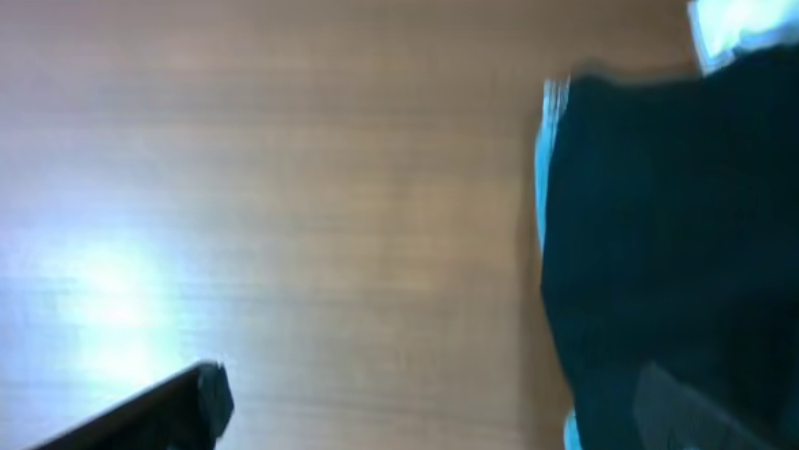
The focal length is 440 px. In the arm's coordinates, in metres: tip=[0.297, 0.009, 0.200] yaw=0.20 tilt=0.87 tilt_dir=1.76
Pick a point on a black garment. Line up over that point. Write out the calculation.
Black garment: at (710, 211)
Spot straight below the gripper: (429, 415)
Gap right in the image ≈ 0.208 m
Gap up in the image ≈ 0.139 m
Image right, in the arm's axes = (cos(yaw), sin(yaw)) = (cos(0.20), sin(0.20)) = (0.980, 0.199)
Image up, in the arm's axes = (-sin(yaw), cos(yaw)) = (-0.199, 0.980)
Move = gap right * image right + gap up * image up = 0.208 * (0.980, 0.199) + 0.139 * (-0.199, 0.980) = (0.176, 0.178) m
Target = tip + move = (0.297, 0.009) + (0.176, 0.178) = (0.473, 0.187) m
Length of the move = sqrt(0.176^2 + 0.178^2) = 0.250 m
Lined up before the move (within 0.02 m)? 0.250 >= 0.02, so no
